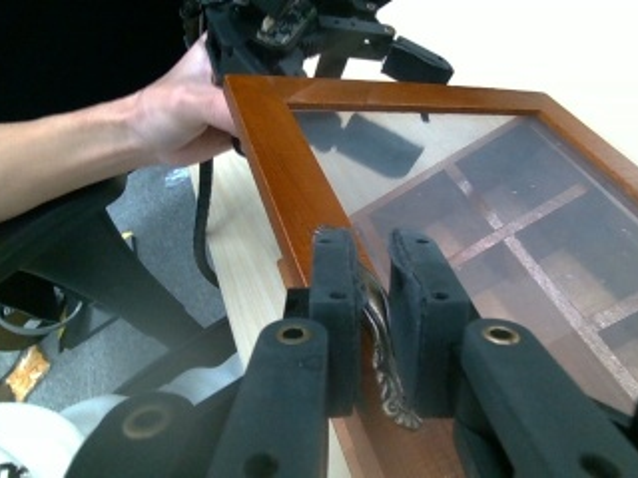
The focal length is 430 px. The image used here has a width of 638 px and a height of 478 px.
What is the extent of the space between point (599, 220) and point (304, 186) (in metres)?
0.144

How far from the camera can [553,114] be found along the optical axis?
0.842ft

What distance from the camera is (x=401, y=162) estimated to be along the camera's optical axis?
19.6cm

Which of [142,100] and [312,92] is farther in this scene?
[142,100]

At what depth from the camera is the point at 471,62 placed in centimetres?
38.2

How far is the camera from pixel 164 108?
0.856ft

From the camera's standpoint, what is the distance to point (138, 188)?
1920 mm

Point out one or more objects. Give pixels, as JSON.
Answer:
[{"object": "metal clasp", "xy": [381, 345]}]

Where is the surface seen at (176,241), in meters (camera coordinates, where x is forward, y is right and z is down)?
(1.627, -0.528, 0.011)

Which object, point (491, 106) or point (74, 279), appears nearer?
point (491, 106)

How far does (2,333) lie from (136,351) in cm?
52.3

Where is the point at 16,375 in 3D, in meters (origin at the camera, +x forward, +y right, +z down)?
(1.677, -1.150, 0.521)

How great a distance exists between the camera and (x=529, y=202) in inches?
7.90

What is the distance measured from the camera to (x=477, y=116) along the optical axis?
0.240m

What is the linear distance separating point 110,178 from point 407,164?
277 mm

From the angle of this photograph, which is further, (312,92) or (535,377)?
(312,92)

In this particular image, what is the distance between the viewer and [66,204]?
36.8cm

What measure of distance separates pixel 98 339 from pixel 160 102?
5.120 ft
